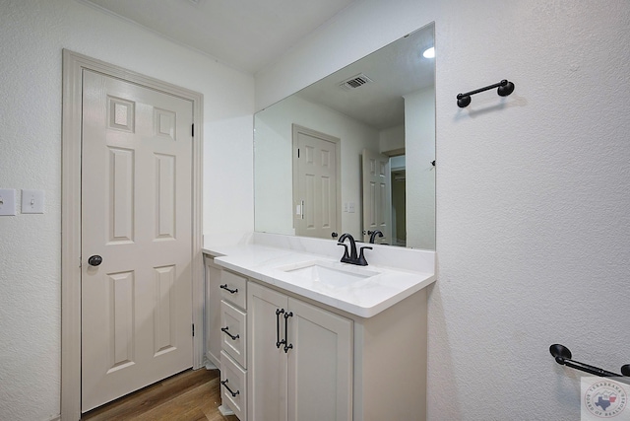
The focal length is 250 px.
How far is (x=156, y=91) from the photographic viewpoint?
1.70 metres

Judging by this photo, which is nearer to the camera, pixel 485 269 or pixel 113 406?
pixel 485 269

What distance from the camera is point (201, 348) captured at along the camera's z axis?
188 cm

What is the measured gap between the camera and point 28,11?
4.18ft

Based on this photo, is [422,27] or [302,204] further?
[302,204]

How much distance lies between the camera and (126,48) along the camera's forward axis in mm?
1587

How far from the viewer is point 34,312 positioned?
1.30m

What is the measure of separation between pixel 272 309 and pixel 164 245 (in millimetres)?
1074

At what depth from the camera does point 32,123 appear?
1290 millimetres

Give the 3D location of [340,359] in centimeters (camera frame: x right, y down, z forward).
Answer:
(9, 51, 84)

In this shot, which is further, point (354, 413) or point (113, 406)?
point (113, 406)

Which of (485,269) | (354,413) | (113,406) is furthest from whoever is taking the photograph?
(113,406)

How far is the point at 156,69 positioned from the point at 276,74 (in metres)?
0.85

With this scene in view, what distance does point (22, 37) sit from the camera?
1263 millimetres

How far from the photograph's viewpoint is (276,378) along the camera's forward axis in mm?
1097

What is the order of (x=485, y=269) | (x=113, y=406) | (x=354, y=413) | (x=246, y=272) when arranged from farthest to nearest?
1. (x=113, y=406)
2. (x=246, y=272)
3. (x=485, y=269)
4. (x=354, y=413)

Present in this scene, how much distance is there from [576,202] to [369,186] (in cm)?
84

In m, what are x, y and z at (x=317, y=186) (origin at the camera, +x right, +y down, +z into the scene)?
(0.02, -0.17, 1.80)

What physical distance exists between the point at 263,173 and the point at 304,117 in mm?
618

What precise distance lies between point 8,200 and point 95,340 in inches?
34.7

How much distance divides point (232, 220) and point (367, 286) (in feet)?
4.77

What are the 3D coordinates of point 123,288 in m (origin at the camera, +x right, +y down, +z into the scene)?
(-1.21, 0.49, 1.57)

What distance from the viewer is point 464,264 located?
3.51 ft
